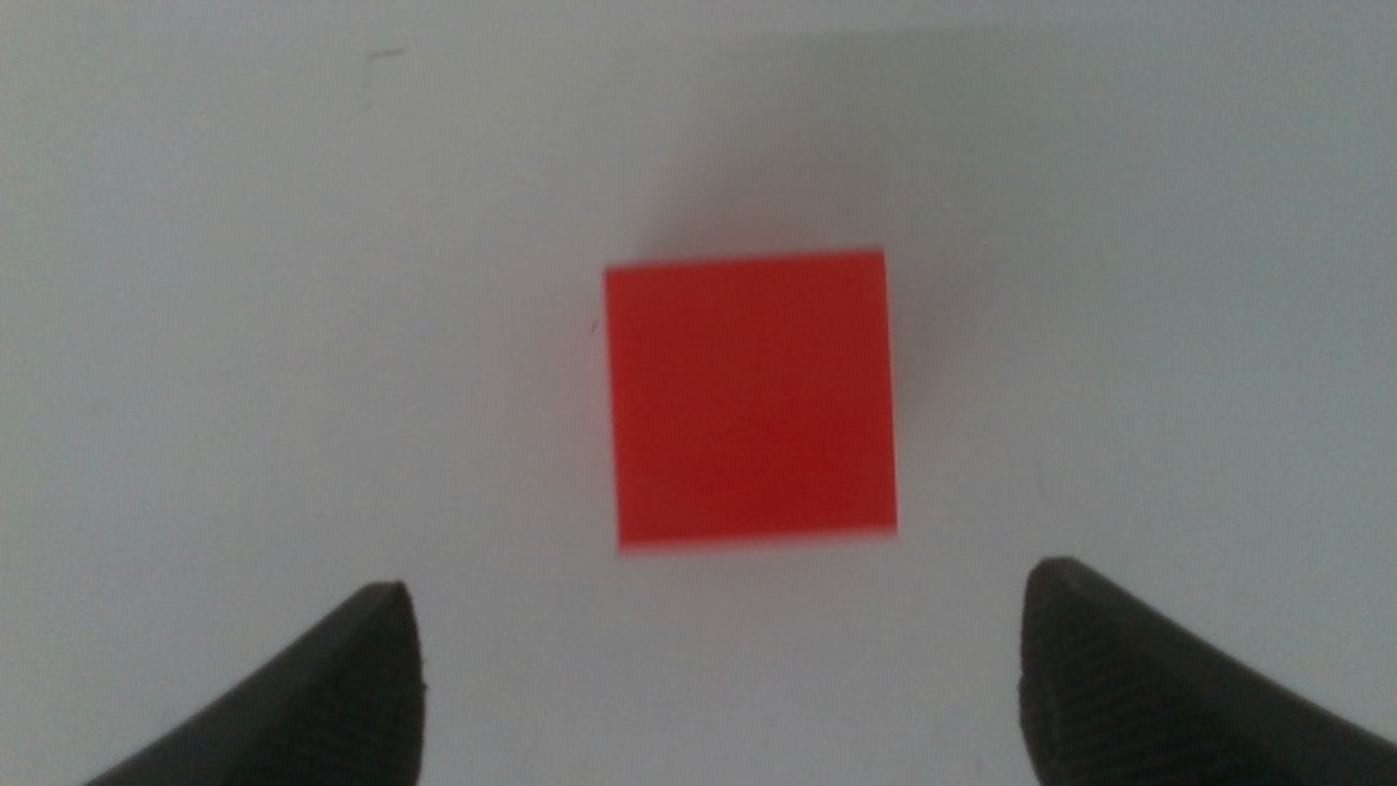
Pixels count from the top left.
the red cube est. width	4.9 centimetres
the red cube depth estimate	17.0 centimetres
